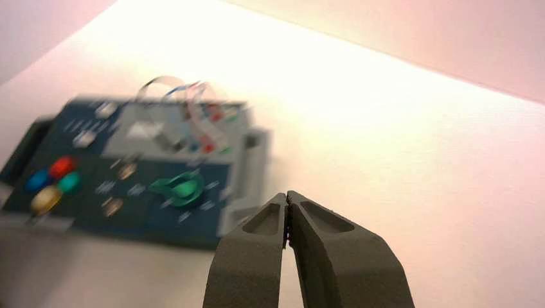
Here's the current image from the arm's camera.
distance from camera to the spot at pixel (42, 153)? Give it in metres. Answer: About 0.418 m.
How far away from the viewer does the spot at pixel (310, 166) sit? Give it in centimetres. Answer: About 47.4 cm.
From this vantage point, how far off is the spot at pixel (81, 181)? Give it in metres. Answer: About 0.384 m.
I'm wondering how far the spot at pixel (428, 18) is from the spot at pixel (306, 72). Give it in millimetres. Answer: About 240 mm.
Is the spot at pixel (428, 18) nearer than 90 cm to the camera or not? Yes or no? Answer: Yes.
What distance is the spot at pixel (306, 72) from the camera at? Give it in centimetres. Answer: About 59.7 cm.
